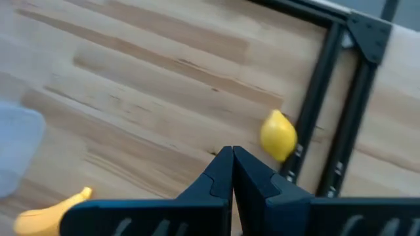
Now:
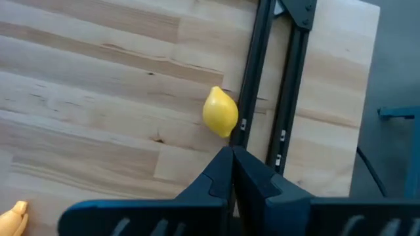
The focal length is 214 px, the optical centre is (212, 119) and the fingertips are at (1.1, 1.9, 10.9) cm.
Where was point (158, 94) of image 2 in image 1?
[219, 110]
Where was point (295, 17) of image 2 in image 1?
[364, 51]
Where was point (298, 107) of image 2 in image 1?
[358, 142]
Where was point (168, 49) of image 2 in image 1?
[234, 69]
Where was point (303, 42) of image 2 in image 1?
[371, 76]
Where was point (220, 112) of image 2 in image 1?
[278, 135]
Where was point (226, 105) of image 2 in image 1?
[284, 129]
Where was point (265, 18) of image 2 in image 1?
[332, 49]
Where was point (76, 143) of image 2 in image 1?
[140, 144]
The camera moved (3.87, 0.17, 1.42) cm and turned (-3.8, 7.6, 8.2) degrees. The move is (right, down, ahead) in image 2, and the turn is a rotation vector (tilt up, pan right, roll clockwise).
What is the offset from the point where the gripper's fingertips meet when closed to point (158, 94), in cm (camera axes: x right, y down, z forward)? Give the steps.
Match in image 1: (219, 110)
Lens distortion: small
Without the rotation = (219, 110) rotated by (3.8, -7.6, -8.2) degrees = (188, 97)
Parallax in x = 188 − 158 = 30 px
Pixels from centre = 188 − 212 = -24 px
Depth = (focal length × move right − pixels from centre × move ahead) ÷ parallax = (214 × 3.87 − (-24) × 1.42) ÷ 30 = (828.18 − (-34.08)) ÷ 30 = 862.26 ÷ 30 = 28.7 cm
Right of the camera = (x − centre x) × depth ÷ focal length = (158 − 212) × 28.7 ÷ 214 = -7.2 cm
Down from the camera = (y − centre y) × depth ÷ focal length = (94 − 119) × 28.7 ÷ 214 = -3.4 cm
Offset = (right, down, depth) − fingertips = (-7.2, -3.4, 28.7) − (1.1, 1.9, 10.9) = (-8.3, -5.3, 17.8) cm
Would closing now pinch that exact spot? no
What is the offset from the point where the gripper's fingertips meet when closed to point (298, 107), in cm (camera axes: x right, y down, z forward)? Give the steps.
Match in image 1: (358, 142)
Lens distortion: small, but the parallax is too slight for a reliable depth
Depth by eye ≈ 29.6 cm
Right of the camera = (x − centre x) × depth ÷ focal length = (298 − 212) × 29.6 ÷ 214 = 11.9 cm
Down from the camera = (y − centre y) × depth ÷ focal length = (107 − 119) × 29.6 ÷ 214 = -1.7 cm
Offset = (right, down, depth) − fingertips = (11.9, -1.7, 29.6) − (1.1, 1.9, 10.9) = (10.8, -3.6, 18.7) cm
Would closing now pinch that exact spot? no
